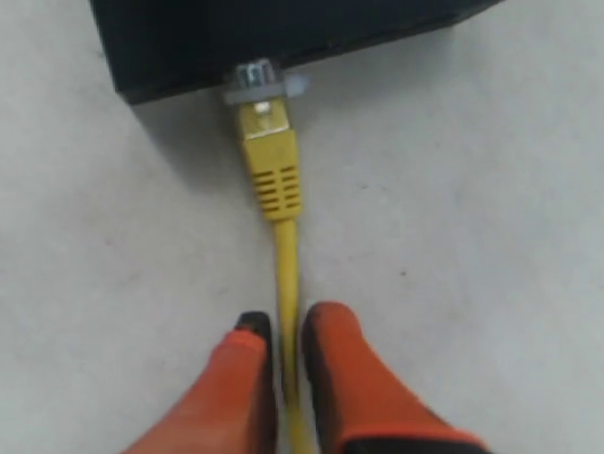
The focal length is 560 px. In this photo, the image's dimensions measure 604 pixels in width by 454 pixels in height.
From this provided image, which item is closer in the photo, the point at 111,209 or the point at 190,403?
the point at 190,403

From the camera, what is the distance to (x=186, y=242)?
132mm

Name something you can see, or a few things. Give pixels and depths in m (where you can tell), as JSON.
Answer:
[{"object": "box", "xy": [288, 10], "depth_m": 0.103}, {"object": "yellow ethernet cable", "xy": [286, 261]}]

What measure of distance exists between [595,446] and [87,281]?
0.468 ft

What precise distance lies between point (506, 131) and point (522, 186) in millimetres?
15

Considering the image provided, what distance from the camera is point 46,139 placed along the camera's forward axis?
0.124 m

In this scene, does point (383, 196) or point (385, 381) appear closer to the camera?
point (385, 381)

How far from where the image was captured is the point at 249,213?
5.31 inches

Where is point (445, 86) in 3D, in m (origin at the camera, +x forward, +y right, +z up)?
(0.144, 0.037, 0.036)

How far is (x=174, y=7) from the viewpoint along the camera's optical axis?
99 millimetres

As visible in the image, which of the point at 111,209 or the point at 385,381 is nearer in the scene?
the point at 385,381

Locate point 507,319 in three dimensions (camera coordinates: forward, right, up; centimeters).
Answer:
(15.3, 5.4, -2.5)

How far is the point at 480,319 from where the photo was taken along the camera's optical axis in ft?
0.495

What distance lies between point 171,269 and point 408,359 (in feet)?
0.212

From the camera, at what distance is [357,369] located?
91 millimetres

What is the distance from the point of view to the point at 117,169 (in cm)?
12.7

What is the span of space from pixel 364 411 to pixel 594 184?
0.360ft

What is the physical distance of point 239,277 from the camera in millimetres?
136
